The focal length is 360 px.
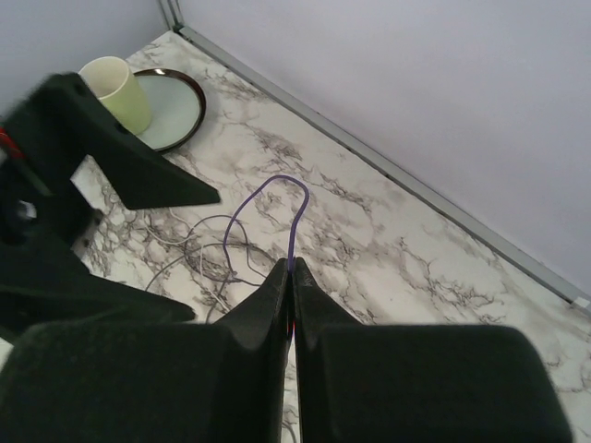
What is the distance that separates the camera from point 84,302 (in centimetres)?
17.3

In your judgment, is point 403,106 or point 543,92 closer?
point 543,92

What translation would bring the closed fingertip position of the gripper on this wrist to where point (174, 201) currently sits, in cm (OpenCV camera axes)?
(-8.6, -3.4, 11.9)

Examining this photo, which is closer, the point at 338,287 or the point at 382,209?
the point at 338,287

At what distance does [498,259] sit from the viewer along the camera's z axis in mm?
516

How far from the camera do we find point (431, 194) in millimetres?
572

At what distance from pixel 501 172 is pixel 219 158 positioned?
16.67 inches

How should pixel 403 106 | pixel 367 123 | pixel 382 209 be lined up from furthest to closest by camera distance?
pixel 367 123, pixel 382 209, pixel 403 106

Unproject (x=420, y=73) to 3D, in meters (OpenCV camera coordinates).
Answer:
(0.157, -0.191, 0.459)

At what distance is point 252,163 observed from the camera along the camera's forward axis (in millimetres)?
601

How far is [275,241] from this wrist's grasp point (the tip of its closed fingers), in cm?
39.1

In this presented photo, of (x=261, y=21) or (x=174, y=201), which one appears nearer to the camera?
(x=174, y=201)

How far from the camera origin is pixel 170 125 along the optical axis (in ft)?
2.013

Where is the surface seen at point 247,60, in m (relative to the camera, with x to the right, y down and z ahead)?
(-0.099, -0.326, 0.722)

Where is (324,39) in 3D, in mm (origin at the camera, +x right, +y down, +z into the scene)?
(41, -275, 537)

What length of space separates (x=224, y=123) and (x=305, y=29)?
0.672 feet

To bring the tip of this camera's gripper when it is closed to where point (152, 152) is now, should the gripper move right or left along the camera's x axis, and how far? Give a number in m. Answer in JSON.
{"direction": "left", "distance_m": 0.094}

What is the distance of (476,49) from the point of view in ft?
1.271

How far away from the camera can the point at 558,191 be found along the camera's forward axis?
1.418ft

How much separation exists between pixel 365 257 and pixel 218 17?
0.544 m

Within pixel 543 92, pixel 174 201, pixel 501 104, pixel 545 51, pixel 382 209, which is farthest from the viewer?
pixel 382 209

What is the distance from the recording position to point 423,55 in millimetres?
438

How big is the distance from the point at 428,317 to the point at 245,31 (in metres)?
0.579

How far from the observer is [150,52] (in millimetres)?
726

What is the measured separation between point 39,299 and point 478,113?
467 millimetres

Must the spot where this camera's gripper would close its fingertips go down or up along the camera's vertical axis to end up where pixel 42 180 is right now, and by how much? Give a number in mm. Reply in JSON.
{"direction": "up", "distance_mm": 43}

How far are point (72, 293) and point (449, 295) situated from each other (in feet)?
1.506
